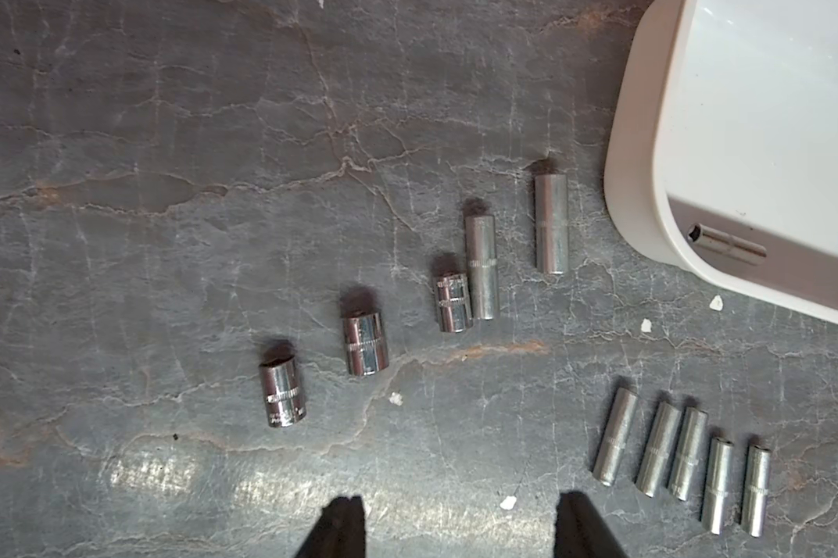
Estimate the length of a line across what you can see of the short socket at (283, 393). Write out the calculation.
Physical size: about 2.8 cm
Opposite edges: (277, 360), (289, 426)
Size in the image = sqrt((289 - 277)^2 + (426 - 360)^2) = 67 px
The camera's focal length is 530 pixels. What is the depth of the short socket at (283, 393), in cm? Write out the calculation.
Depth = focal length * physical size / size in the image = 530 * 2.8 / 67 = 22.1 cm
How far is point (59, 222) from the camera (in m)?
0.220
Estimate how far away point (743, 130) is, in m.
0.310
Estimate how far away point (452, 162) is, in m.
0.266
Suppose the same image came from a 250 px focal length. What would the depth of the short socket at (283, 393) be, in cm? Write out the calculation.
Depth = focal length * physical size / size in the image = 250 * 2.8 / 67 = 10.4 cm
